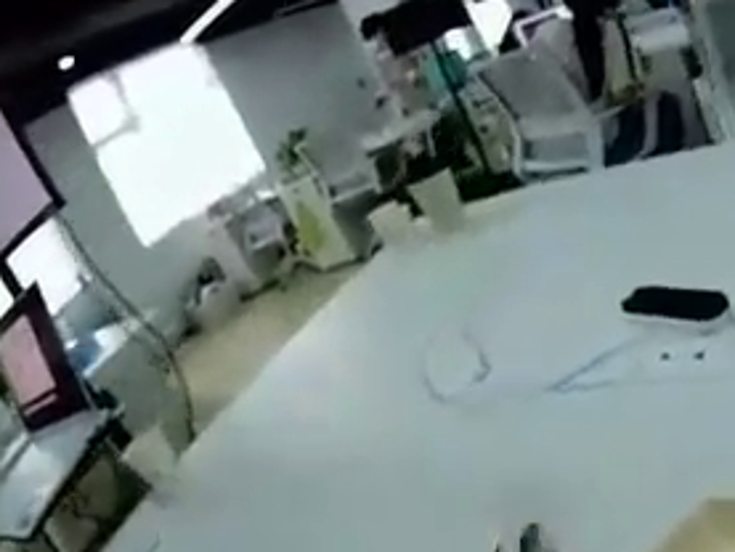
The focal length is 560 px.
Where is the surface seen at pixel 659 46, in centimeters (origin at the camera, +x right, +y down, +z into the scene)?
(127.4, -110.4, 218.7)

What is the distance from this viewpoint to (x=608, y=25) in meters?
1.745

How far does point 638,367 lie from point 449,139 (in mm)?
3881

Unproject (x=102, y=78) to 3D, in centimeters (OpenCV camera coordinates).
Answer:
(-260.8, -186.0, 469.6)

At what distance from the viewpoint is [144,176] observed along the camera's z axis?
4916 mm

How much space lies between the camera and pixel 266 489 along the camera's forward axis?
601 millimetres

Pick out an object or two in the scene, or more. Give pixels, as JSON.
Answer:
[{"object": "white cable", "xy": [569, 378]}]

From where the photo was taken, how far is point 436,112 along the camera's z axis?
3962mm

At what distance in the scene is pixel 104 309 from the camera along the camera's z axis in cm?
445.7

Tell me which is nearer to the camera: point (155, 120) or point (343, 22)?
point (155, 120)

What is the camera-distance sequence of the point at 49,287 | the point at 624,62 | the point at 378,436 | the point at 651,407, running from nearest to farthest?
1. the point at 651,407
2. the point at 378,436
3. the point at 624,62
4. the point at 49,287

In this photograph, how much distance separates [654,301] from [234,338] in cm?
384.9

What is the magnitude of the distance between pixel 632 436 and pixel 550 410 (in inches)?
3.66

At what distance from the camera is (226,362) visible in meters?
3.714

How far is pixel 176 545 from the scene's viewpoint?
0.594 m

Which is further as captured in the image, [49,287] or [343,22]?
[343,22]

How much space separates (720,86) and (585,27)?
595 mm

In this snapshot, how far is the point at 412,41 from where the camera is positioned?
3701mm
